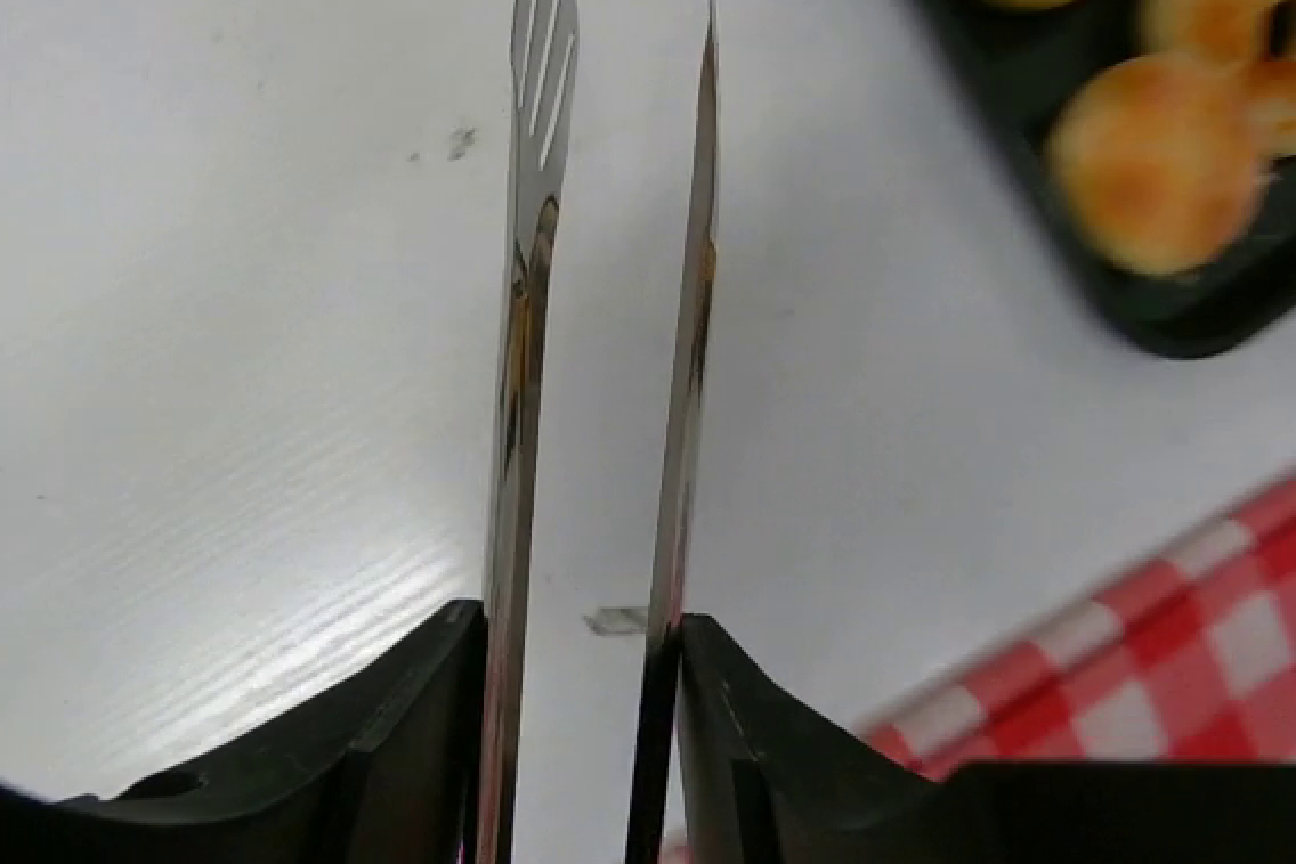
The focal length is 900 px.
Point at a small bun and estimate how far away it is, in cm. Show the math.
Pixel: (1155, 162)
Edges: (1115, 67), (1210, 258)
Span in pixels = sqrt((1210 - 1115)^2 + (258 - 67)^2) = 213 px
Real span: about 6.8 cm
Depth = focal length * real span / span in pixels = 900 * 6.8 / 213 = 28.7 cm
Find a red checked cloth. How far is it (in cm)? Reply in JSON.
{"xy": [1208, 655], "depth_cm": 31.0}
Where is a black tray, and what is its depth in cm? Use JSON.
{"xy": [1018, 62], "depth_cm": 30.3}
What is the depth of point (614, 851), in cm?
30.7
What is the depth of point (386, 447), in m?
0.293
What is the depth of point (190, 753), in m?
0.293
